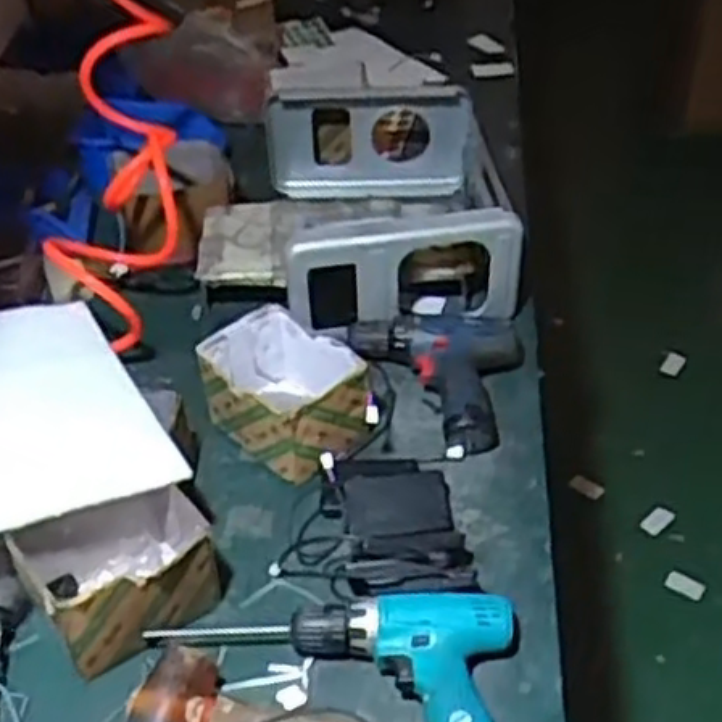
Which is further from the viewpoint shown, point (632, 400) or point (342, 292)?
point (632, 400)

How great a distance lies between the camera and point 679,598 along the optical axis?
180.7cm

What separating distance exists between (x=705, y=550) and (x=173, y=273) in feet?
3.79

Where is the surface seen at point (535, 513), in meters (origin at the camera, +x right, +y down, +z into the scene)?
(0.173, 0.151, 1.017)

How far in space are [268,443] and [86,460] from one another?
0.602 ft

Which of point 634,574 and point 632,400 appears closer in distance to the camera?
point 634,574

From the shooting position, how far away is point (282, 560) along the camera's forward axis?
0.95 meters

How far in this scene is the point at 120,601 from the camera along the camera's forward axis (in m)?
0.85

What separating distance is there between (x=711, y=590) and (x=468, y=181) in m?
0.93

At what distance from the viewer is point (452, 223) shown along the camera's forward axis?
114.7cm

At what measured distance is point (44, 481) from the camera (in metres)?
0.89

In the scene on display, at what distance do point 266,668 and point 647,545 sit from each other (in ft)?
3.94

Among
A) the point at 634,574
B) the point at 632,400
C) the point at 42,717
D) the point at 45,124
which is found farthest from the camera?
the point at 632,400

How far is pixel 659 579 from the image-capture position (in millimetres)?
1862

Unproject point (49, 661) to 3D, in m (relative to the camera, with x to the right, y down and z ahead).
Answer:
(-0.265, 0.257, 0.887)

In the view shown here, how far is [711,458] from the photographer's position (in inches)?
83.31

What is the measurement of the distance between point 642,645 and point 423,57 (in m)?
1.05

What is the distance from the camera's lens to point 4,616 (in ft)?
2.95

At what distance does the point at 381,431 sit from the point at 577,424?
3.847 feet

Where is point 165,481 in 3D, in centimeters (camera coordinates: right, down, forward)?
(-16.7, 10.5, 90.9)

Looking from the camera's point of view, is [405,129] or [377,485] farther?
[405,129]

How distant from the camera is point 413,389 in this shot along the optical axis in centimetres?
114.2

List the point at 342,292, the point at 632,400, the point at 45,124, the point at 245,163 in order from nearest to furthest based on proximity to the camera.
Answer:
1. the point at 342,292
2. the point at 45,124
3. the point at 245,163
4. the point at 632,400
